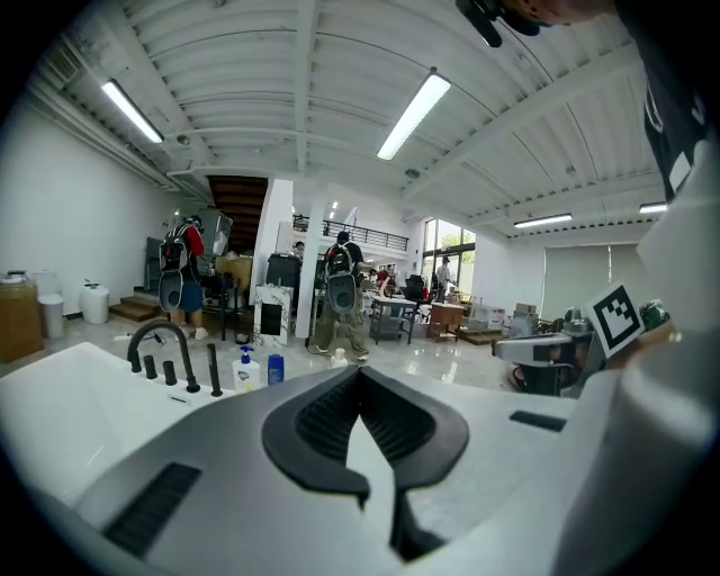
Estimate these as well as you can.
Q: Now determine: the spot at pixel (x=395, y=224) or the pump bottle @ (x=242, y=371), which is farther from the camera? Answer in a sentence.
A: Between the spot at pixel (x=395, y=224) and the pump bottle @ (x=242, y=371), the object deeper in the scene is the spot at pixel (x=395, y=224).
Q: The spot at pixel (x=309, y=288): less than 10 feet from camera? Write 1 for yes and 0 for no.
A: 1
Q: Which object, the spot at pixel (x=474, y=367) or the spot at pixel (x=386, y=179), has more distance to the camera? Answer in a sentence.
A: Of the two, the spot at pixel (x=474, y=367) and the spot at pixel (x=386, y=179), the farther is the spot at pixel (x=386, y=179).
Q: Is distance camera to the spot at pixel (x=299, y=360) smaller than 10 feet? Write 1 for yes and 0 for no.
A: 1
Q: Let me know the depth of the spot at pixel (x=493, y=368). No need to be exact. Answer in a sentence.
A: Relative to the camera, the spot at pixel (x=493, y=368) sits at a depth of 6 feet.
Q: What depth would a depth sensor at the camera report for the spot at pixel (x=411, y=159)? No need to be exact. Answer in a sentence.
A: The range from the camera to the spot at pixel (x=411, y=159) is 7 feet.
